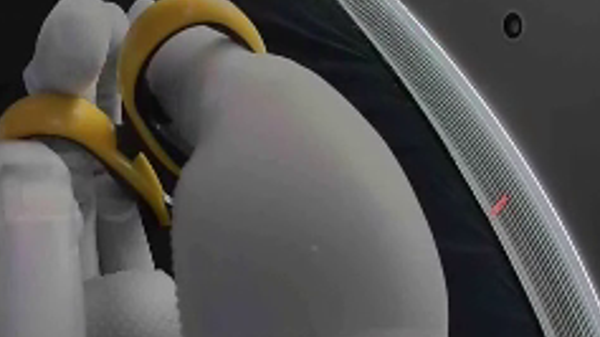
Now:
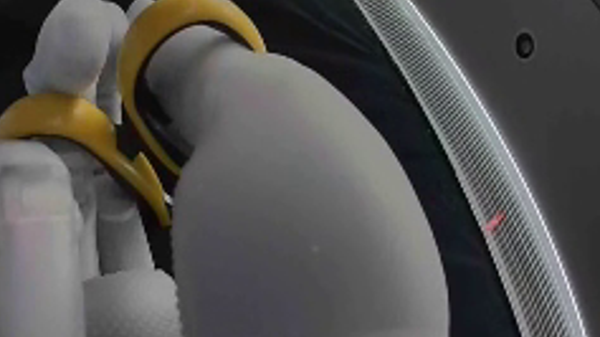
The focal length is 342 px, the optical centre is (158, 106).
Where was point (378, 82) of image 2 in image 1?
[370, 83]
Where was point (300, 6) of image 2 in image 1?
[286, 18]
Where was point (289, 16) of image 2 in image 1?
[277, 27]
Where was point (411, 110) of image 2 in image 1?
[406, 106]
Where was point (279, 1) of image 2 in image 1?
[266, 16]
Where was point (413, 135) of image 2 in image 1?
[410, 131]
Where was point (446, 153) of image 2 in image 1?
[445, 144]
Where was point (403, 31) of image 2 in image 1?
[391, 28]
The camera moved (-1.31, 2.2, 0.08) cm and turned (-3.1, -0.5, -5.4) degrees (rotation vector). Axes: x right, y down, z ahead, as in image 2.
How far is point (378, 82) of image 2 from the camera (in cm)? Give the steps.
In image 1: (370, 83)
Lens distortion: too large to triangulate
Estimated depth ~ 133.3 cm
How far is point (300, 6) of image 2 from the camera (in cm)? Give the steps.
In image 1: (286, 18)
Lens distortion: too large to triangulate
Estimated depth ~ 147.0 cm
